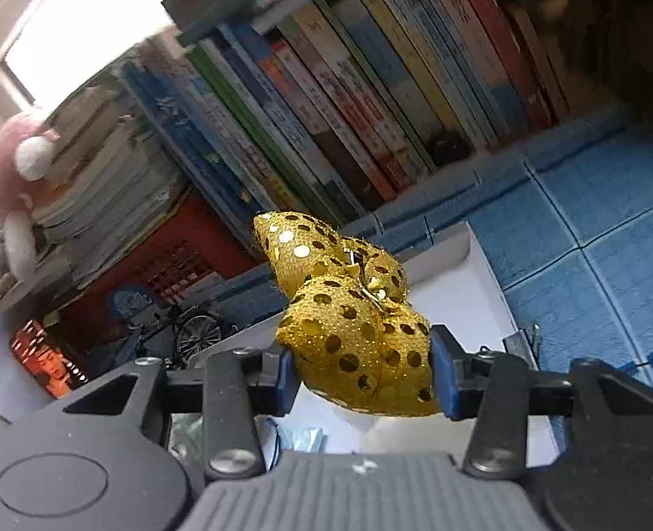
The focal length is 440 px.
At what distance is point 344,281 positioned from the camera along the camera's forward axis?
0.494 ft

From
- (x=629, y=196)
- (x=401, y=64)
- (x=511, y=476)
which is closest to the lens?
(x=511, y=476)

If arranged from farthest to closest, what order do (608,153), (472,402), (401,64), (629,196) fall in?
(401,64)
(608,153)
(629,196)
(472,402)

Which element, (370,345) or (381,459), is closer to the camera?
(381,459)

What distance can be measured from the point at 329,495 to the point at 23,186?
57.1 cm

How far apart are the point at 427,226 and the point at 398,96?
0.141 meters

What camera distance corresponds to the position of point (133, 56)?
37.0 centimetres

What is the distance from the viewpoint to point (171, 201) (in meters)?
0.447

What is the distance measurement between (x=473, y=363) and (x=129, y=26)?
2.257 ft

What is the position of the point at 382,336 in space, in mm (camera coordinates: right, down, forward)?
(17, 22, 135)

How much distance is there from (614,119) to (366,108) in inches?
9.86

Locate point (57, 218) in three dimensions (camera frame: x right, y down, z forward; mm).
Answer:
(-323, -48, 466)

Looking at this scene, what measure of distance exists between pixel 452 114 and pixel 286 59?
0.599 ft

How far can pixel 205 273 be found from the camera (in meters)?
0.518

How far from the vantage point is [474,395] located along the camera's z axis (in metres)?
0.092

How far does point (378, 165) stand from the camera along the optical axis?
48.0cm

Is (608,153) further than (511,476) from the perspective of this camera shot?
Yes

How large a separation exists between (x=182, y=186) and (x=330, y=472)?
0.442 m

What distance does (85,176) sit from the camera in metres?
0.431

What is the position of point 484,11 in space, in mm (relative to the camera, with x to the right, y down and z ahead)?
(145, -236, 353)

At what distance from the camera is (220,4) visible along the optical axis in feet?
1.190

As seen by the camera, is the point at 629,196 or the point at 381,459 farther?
the point at 629,196

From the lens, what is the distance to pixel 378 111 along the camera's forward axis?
0.438 m
